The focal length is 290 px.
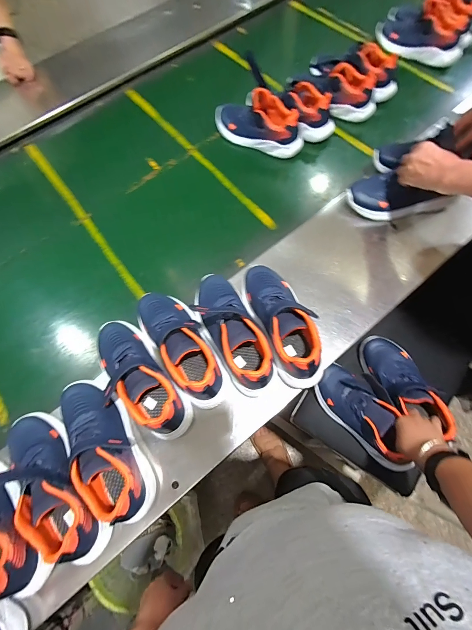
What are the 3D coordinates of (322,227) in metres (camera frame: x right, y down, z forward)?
(0.202, -0.202, 0.681)

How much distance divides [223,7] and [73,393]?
4.631ft

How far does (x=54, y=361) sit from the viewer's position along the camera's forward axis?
61.0 centimetres

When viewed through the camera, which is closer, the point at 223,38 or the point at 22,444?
the point at 22,444

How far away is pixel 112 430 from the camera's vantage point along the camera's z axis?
47.9cm

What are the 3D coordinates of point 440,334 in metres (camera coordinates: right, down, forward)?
(0.520, 0.051, 0.746)

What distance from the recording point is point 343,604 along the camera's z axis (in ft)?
0.597

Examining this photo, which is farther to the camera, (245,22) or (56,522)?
(245,22)

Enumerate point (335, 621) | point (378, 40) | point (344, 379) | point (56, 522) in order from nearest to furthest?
1. point (335, 621)
2. point (56, 522)
3. point (344, 379)
4. point (378, 40)

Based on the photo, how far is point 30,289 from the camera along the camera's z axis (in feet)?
2.196

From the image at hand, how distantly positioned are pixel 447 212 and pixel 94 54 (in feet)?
4.240

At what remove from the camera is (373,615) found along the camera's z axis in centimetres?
17.3

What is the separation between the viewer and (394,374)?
24.60 inches

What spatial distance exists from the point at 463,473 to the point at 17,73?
1.453 m

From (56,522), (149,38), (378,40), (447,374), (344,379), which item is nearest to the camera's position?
(56,522)

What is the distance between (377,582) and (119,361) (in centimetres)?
44.8

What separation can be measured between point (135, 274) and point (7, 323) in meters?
0.289

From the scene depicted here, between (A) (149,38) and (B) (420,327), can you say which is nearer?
(B) (420,327)

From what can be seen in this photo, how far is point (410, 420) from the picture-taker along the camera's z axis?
1.764ft

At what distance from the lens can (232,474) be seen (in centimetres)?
117.7

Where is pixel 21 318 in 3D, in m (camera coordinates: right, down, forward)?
(-0.468, 0.009, 0.642)

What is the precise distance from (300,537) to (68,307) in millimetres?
624

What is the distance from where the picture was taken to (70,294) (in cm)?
66.6
